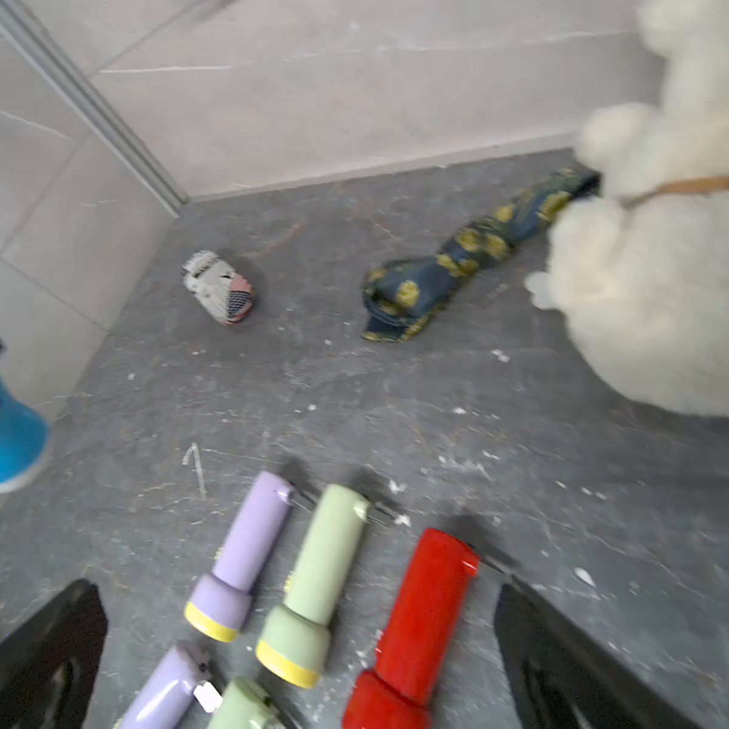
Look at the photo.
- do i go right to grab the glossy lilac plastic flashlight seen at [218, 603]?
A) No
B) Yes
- A
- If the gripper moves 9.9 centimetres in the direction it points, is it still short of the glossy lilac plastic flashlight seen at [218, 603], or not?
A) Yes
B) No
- A
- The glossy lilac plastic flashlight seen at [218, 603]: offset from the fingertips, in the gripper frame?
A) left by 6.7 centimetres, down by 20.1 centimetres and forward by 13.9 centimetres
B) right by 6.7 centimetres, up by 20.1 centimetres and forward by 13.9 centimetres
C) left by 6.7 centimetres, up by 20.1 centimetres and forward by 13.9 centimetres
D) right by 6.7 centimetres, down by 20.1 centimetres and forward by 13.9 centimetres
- A
